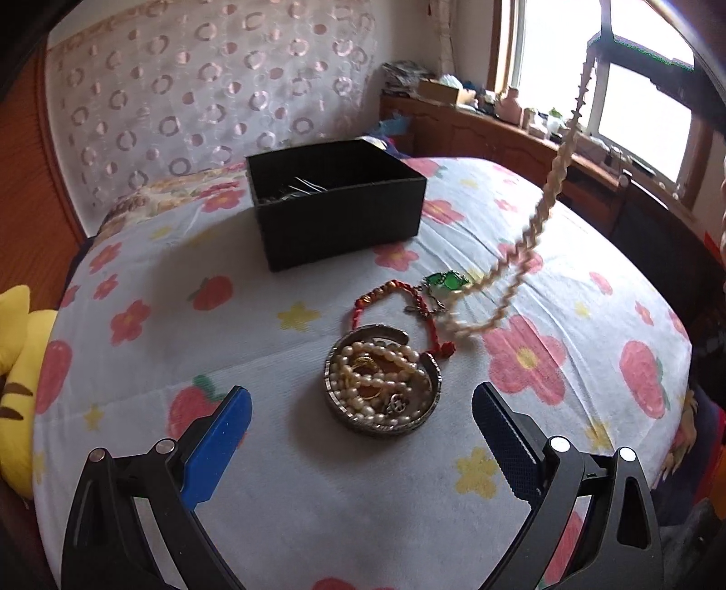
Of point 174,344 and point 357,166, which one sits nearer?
point 174,344

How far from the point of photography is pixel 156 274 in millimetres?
198

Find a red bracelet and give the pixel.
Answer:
(390,300)

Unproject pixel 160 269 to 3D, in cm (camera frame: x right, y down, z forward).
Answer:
(-18.1, -3.5, 20.2)

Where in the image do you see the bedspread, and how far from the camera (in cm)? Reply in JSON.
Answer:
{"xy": [272, 454], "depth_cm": 11.5}

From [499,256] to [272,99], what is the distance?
1985 mm

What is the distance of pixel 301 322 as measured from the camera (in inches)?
6.64

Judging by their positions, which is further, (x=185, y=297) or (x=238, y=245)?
(x=238, y=245)

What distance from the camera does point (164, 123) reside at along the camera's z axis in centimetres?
115.2

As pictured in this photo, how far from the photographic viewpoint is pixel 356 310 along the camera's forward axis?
0.564 feet

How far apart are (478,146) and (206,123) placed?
1711mm

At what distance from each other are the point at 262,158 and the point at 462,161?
327 mm

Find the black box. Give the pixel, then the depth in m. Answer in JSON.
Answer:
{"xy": [338, 204], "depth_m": 0.178}

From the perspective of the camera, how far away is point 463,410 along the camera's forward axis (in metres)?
0.13

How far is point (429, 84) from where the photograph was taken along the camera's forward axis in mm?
1346

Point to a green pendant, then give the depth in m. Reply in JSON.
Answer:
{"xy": [447, 280], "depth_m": 0.187}

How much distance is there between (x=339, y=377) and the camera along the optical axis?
0.13 m

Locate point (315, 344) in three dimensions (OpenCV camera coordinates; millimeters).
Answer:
(-27, 20, 158)

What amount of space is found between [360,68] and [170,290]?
7.185ft

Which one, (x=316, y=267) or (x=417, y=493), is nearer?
(x=417, y=493)

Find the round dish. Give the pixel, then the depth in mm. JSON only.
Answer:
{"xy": [382, 379], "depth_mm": 136}

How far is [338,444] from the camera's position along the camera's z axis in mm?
121
